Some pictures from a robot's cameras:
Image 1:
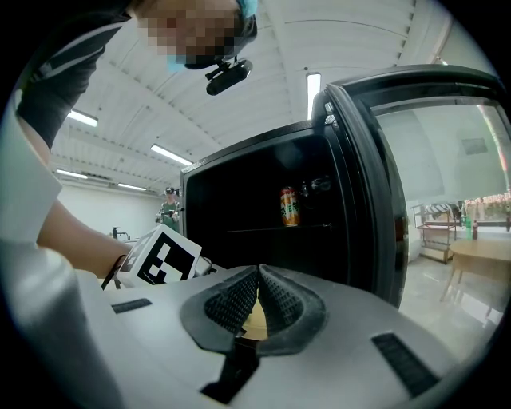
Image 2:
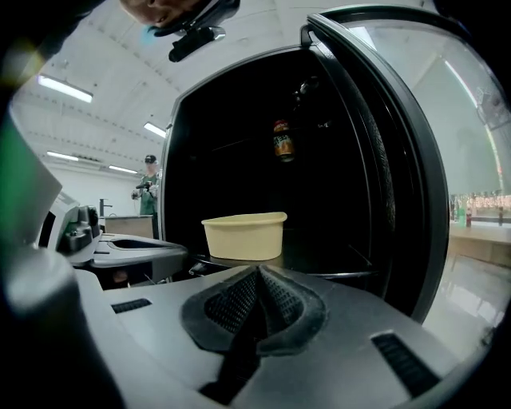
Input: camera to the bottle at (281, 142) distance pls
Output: approx. 31.4 centimeters
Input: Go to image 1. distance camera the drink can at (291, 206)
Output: approx. 35.0 centimeters
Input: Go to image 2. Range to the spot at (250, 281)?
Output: approx. 9.0 centimeters
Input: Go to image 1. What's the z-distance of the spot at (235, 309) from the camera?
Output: approx. 6.9 centimeters
